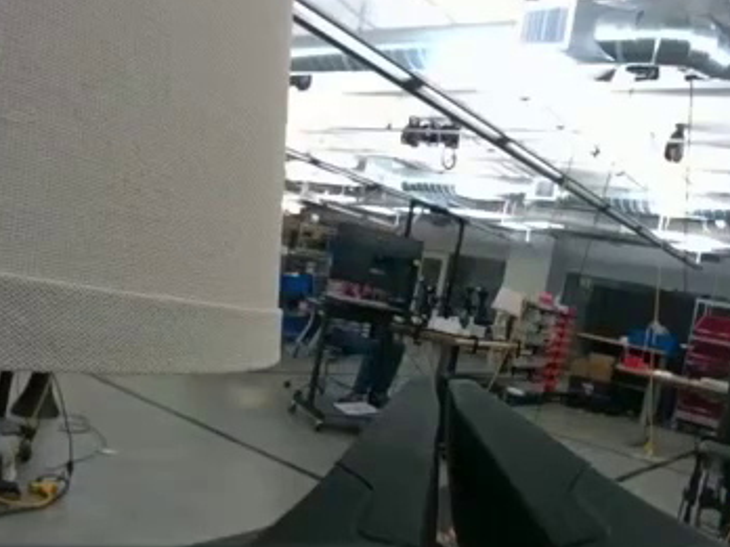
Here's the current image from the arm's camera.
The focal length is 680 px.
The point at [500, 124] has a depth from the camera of 5292 millimeters.
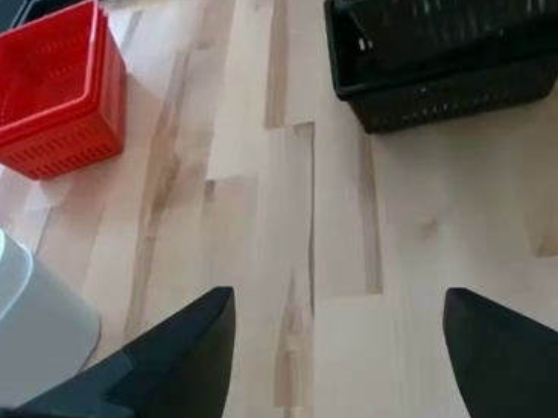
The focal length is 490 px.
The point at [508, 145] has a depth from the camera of 325 millimeters.
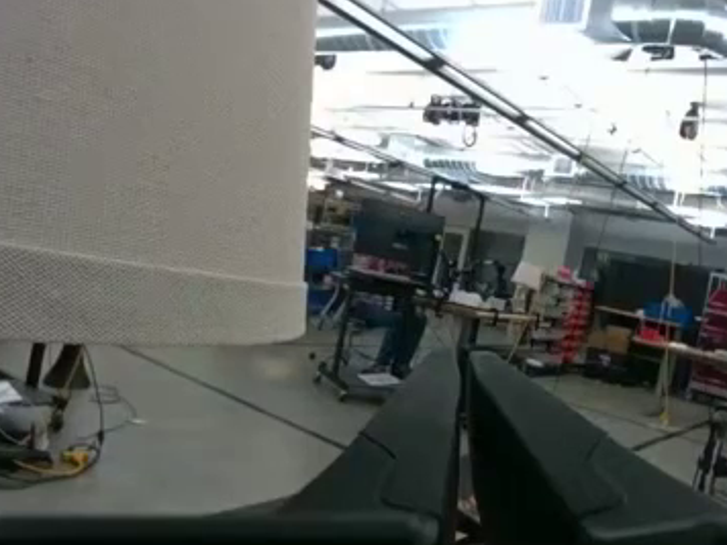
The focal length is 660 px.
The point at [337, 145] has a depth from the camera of 5574 millimeters.
